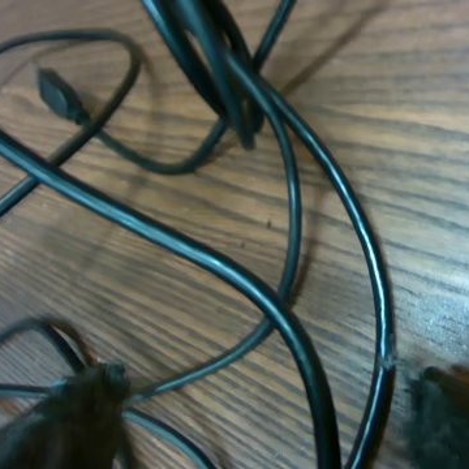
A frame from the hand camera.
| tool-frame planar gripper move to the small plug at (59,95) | Left: 0.102m, up: 0.047m. |
